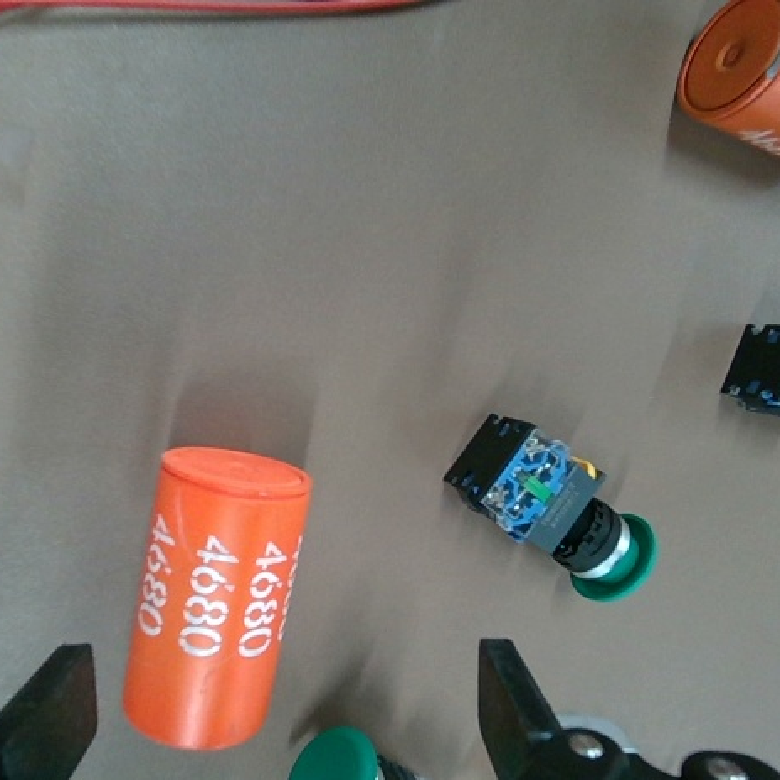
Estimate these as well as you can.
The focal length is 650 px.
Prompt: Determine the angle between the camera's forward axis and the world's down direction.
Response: 25 degrees

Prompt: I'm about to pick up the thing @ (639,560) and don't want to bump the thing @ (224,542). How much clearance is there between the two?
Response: 124 millimeters

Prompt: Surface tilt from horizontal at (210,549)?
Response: 14 degrees

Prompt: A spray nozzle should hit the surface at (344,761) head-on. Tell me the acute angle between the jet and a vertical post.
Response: 78 degrees

